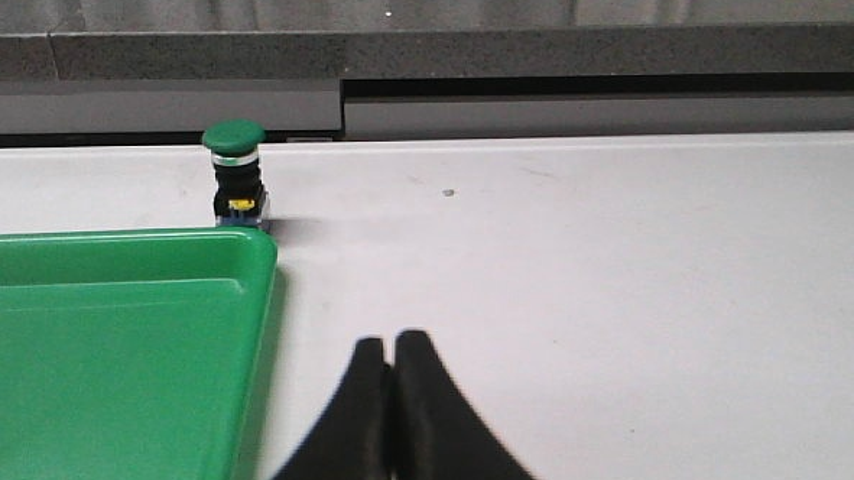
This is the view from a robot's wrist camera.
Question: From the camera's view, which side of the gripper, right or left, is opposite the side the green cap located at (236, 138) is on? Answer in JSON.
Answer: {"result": "right"}

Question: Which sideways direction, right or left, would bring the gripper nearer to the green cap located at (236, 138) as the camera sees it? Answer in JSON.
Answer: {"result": "left"}

